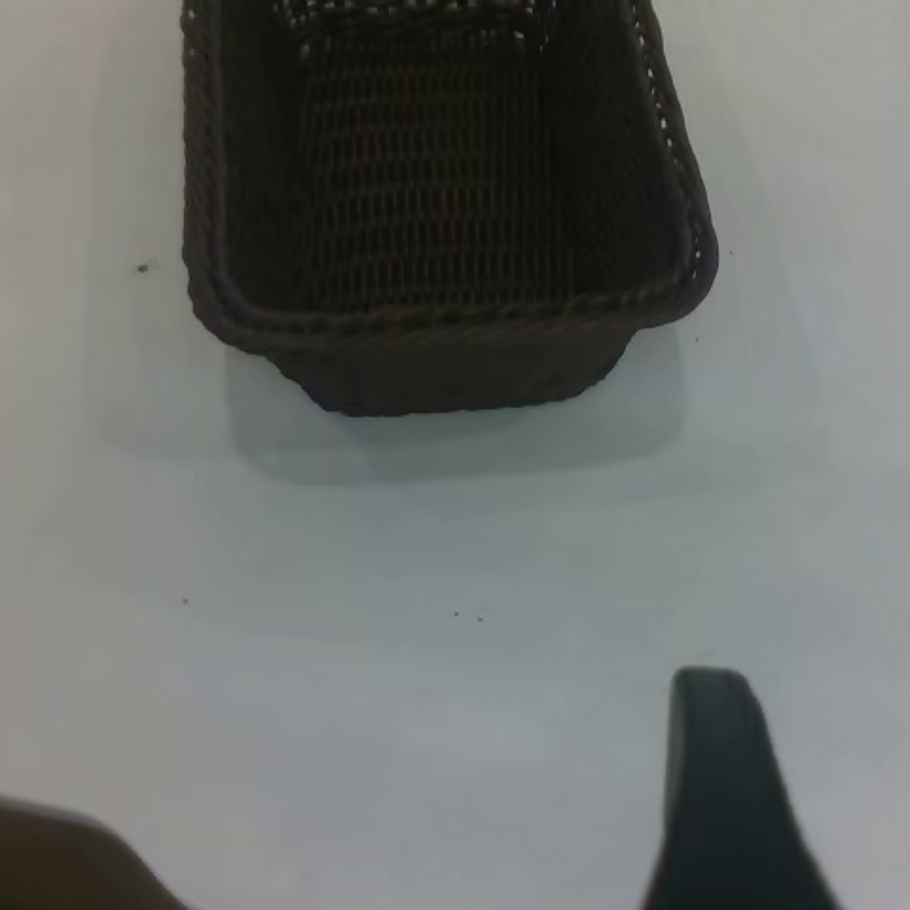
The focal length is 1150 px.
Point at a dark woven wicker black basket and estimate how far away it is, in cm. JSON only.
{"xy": [459, 313], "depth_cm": 41.0}
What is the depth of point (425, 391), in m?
0.479
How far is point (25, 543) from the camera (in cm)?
47.4
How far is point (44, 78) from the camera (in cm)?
60.9
